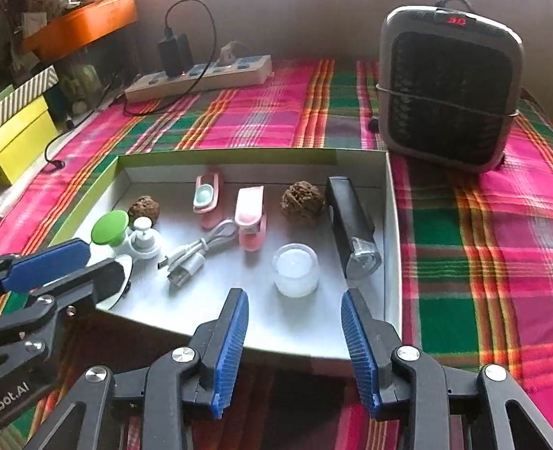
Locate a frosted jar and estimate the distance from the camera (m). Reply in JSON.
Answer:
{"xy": [296, 269], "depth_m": 0.166}

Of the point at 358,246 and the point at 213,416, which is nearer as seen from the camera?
the point at 213,416

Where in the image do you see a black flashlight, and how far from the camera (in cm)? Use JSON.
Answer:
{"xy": [349, 225], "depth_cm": 16.8}

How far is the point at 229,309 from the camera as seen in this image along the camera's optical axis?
0.106m

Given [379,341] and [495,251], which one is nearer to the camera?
[379,341]

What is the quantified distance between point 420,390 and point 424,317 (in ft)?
0.339

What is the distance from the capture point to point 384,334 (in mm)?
86

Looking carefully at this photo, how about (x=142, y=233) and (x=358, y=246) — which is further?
(x=142, y=233)

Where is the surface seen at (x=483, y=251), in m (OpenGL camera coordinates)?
(0.142, -0.018, -0.170)

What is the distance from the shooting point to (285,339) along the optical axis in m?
0.156

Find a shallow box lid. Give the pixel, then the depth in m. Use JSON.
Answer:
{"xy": [393, 235], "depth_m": 0.157}

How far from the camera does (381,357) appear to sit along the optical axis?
75mm

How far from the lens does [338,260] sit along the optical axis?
0.185 meters

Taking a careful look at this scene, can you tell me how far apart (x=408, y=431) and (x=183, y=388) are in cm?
5.8

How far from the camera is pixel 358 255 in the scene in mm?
155

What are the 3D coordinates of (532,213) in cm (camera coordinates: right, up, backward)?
(21.1, 0.9, -18.2)

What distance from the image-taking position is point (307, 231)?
0.671ft

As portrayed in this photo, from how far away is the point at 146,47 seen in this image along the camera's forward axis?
1.785ft

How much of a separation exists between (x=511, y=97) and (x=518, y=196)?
8.9 cm

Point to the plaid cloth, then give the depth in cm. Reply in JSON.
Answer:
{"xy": [537, 235], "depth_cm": 16.8}

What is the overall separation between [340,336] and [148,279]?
13.4cm
